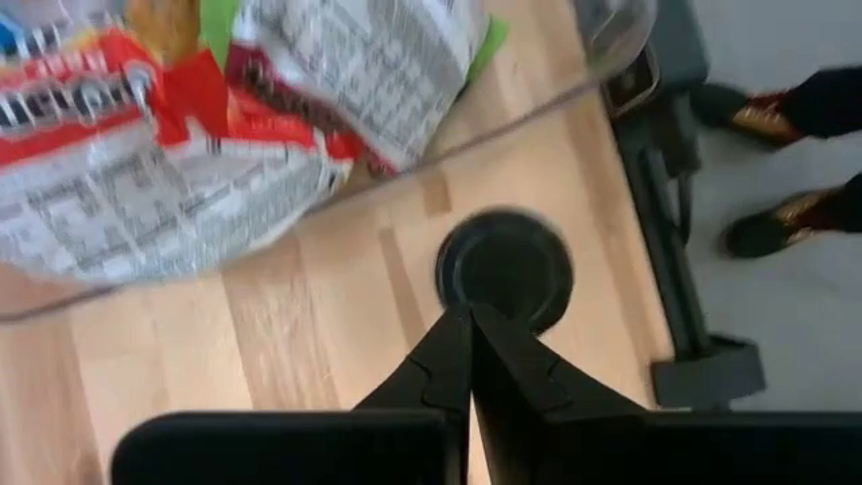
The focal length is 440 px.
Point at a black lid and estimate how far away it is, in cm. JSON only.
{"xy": [504, 263], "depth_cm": 13.8}
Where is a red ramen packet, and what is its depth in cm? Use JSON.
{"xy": [163, 174], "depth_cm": 13.3}
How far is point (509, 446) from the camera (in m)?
0.071
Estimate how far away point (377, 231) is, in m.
0.243
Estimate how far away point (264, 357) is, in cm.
23.9
